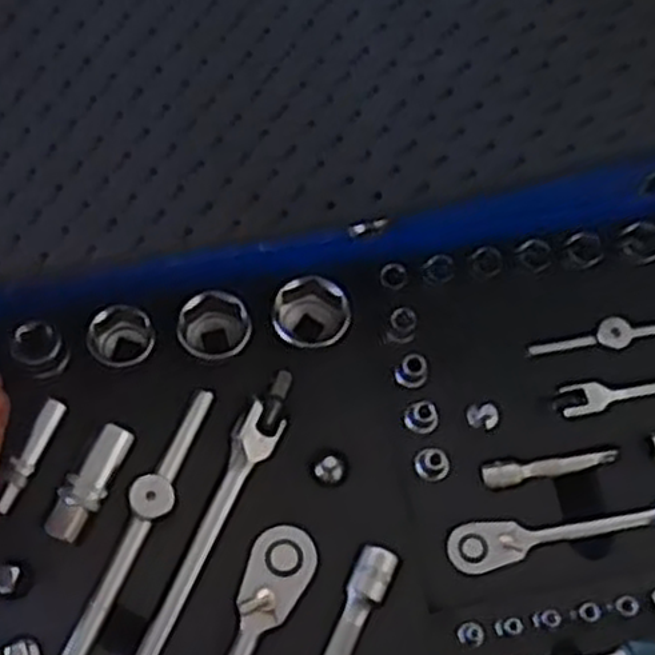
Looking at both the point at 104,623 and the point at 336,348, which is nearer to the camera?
the point at 104,623

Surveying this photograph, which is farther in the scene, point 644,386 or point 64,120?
point 644,386

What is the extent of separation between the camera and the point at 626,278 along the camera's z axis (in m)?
0.548

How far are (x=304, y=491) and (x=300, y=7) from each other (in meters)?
0.245

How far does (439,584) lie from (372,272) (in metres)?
0.168

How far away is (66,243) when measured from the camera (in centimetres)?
45.0

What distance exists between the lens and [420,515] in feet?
1.621

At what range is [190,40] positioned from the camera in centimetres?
49.5

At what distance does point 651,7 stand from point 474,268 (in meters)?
0.148

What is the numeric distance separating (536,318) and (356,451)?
0.407 feet

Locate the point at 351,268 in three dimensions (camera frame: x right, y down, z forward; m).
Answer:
(0.012, -0.031, 0.528)

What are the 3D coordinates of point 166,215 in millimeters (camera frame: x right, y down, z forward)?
(-76, -52, 456)

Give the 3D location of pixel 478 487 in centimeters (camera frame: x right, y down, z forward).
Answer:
(7.8, 8.3, 50.1)

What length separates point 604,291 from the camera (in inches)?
21.46

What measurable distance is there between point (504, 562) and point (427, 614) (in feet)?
0.156

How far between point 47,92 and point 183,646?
11.09 inches

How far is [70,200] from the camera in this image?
0.458m

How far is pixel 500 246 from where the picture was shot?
53.9 centimetres

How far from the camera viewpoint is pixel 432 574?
48.3 centimetres

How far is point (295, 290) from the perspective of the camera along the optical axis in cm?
51.3

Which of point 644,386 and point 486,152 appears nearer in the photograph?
point 486,152
